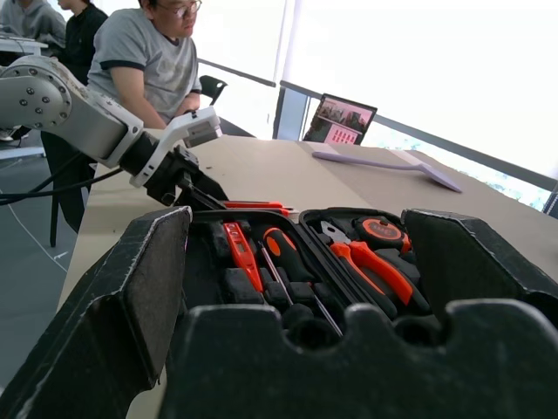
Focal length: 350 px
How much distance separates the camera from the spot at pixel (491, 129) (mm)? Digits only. 930
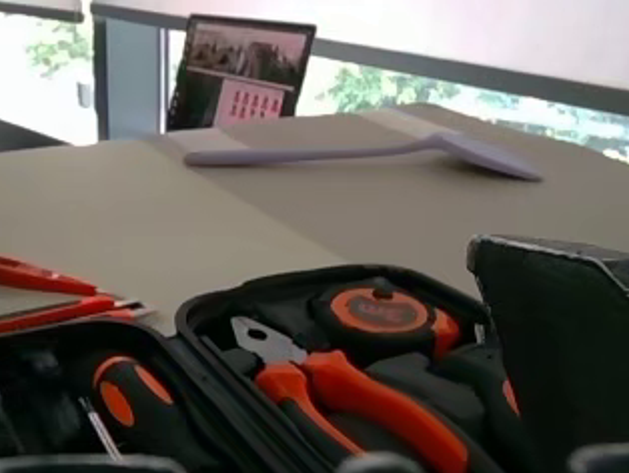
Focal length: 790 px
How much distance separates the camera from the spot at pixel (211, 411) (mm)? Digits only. 299
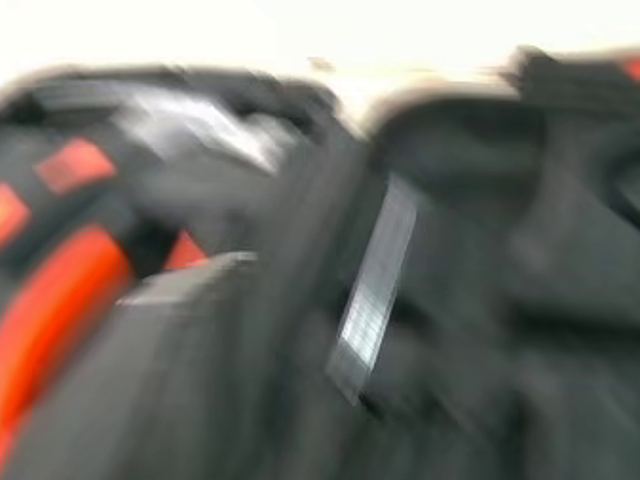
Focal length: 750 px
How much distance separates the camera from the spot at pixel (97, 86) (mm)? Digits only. 307
